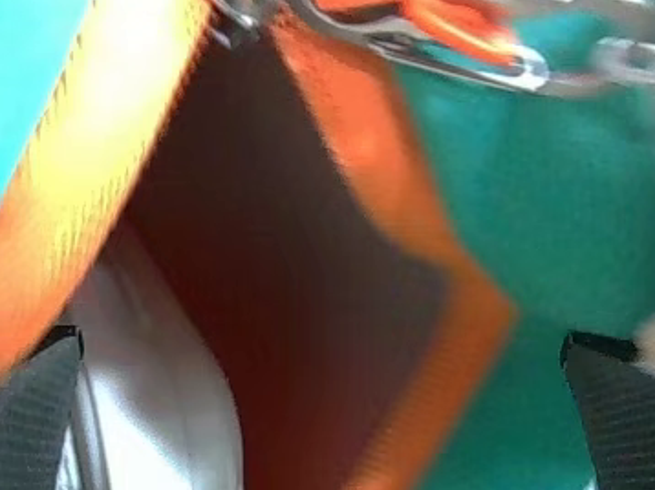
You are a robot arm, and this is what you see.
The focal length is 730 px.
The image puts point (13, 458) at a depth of 2.9 inches.
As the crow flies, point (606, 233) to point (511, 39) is 1.1 inches.
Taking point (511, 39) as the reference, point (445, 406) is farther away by 1.1 inches.
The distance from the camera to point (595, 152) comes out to 3.4 inches.
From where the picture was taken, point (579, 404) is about 3.8 inches away.
